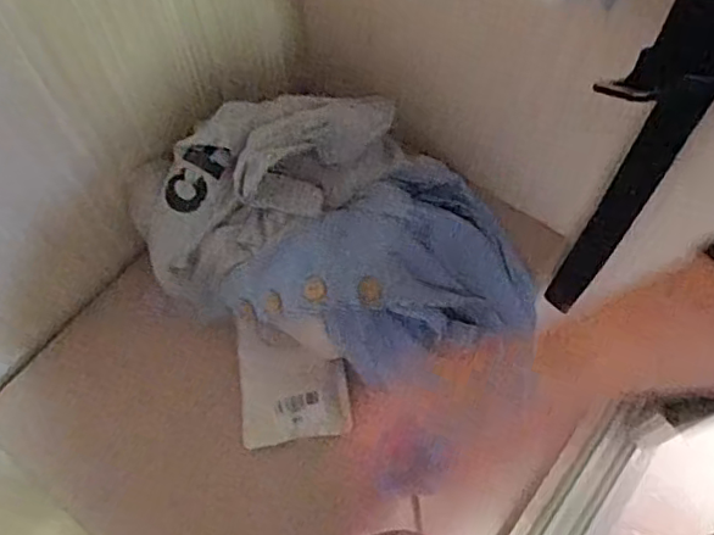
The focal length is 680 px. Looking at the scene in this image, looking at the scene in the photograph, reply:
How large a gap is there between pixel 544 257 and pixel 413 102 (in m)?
0.22

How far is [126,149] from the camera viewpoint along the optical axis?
0.61 m

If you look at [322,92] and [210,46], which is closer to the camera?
[210,46]

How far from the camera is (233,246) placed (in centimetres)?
57.3

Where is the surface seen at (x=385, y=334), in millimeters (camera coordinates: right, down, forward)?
(24, 56, 563)

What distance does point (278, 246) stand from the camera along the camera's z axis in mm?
548

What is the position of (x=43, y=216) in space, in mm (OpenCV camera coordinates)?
(-264, -43, 569)

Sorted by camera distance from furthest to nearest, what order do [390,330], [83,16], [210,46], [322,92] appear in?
[322,92] → [210,46] → [390,330] → [83,16]

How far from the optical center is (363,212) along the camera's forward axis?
58.5 cm

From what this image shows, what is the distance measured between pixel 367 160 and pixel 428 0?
18.7 centimetres

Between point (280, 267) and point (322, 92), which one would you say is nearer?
point (280, 267)

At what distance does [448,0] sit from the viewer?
2.179 feet

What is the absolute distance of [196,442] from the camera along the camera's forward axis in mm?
632

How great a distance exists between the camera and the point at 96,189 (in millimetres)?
606

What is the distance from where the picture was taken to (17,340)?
617 millimetres

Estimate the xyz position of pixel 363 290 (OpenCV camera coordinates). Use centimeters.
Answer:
(0.6, 1.9, 55.7)

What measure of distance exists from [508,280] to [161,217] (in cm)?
33.1

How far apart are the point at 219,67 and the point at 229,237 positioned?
0.613 feet

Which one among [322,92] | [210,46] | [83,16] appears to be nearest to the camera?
[83,16]

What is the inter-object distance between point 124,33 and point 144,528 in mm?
415

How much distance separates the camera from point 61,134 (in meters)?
0.53

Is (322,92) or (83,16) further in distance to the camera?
(322,92)

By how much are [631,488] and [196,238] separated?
71.5 cm
